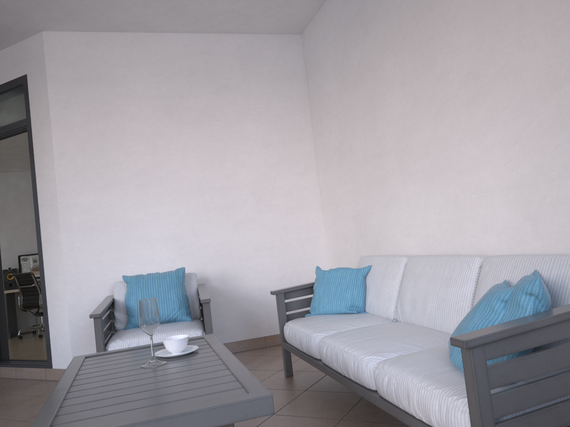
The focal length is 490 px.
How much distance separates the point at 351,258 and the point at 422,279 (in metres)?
1.49

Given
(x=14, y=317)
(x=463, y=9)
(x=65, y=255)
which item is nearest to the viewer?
(x=463, y=9)

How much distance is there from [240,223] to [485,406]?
10.6ft

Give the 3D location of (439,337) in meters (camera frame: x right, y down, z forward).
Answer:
(0.72, 0.58, 2.31)

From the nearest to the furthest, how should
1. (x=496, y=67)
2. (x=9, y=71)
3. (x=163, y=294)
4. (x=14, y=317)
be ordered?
(x=496, y=67) → (x=163, y=294) → (x=9, y=71) → (x=14, y=317)

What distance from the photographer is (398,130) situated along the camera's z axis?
10.7 ft

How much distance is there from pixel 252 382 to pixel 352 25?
2935 mm

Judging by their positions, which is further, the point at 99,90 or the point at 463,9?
the point at 99,90

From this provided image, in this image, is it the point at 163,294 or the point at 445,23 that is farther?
the point at 163,294

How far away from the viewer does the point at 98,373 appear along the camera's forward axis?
210 centimetres

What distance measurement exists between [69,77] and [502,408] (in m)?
4.03

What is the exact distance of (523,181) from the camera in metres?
2.26

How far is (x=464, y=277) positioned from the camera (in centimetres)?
236

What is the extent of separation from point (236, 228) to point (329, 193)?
90 cm

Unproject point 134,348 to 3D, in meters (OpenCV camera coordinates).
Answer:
(-0.77, 0.70, 2.54)

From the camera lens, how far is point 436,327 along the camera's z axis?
8.07 feet

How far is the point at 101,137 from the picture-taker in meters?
4.18

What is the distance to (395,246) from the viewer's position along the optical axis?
343 centimetres

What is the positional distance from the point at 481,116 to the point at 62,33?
3479mm

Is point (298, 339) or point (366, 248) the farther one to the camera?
point (366, 248)

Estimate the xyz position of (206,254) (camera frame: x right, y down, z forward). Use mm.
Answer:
(-690, 366, 4353)

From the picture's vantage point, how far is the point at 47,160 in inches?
162

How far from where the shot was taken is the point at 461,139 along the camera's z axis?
2649mm
